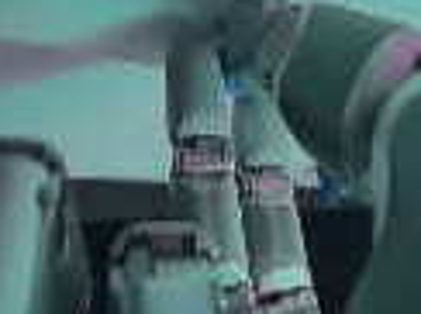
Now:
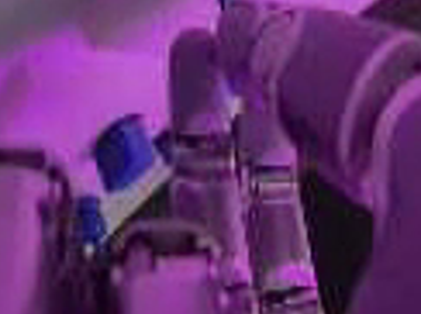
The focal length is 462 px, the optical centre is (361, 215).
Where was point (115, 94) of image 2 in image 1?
out of view
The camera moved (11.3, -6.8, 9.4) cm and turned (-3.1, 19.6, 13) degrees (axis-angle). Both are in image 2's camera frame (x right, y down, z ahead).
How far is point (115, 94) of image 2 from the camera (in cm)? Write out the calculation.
Same point in image 1: out of view, so can't triangulate
Depth ≈ 15.7 cm
